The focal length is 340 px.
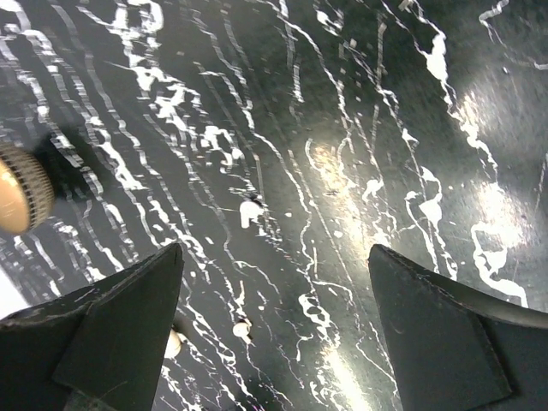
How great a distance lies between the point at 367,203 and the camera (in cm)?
28.1

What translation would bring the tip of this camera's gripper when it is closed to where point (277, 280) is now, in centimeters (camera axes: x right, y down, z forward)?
(0.2, 5.5, 20.3)

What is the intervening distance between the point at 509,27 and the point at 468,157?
0.08 metres

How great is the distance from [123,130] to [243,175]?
14.3 centimetres

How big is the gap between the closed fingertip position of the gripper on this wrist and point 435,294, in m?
0.07

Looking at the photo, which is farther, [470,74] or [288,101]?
[288,101]

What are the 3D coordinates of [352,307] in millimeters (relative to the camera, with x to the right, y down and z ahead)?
(74, 97, 330)

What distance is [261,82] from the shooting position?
0.27m

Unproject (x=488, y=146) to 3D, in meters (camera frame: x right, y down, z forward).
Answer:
(0.147, -0.043, 0.231)

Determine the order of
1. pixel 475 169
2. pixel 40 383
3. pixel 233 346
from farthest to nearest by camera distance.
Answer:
pixel 233 346 → pixel 475 169 → pixel 40 383

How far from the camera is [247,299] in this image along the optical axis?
38.0 cm

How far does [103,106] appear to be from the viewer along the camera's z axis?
13.64 inches

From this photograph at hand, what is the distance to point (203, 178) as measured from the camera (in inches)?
13.17

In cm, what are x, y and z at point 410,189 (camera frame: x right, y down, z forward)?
(10.5, -1.5, 26.3)

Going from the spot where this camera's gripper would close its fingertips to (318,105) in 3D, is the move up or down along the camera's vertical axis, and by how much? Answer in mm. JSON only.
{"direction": "up", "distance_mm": 101}

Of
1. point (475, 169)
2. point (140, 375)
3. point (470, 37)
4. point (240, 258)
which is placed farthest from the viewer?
point (240, 258)

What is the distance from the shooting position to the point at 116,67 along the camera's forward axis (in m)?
0.32

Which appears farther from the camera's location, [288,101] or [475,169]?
[288,101]

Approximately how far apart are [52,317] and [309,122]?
23.2 centimetres

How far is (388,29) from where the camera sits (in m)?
0.23

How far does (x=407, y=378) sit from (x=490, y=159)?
0.620ft

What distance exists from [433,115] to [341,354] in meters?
0.26

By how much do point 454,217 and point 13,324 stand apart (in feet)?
0.89

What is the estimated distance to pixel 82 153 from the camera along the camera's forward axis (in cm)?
38.7

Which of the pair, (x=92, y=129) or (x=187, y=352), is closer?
(x=92, y=129)

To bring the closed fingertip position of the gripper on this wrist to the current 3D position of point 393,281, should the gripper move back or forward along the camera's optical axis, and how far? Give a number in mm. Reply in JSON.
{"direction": "back", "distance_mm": 32}

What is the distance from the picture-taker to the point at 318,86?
257 millimetres
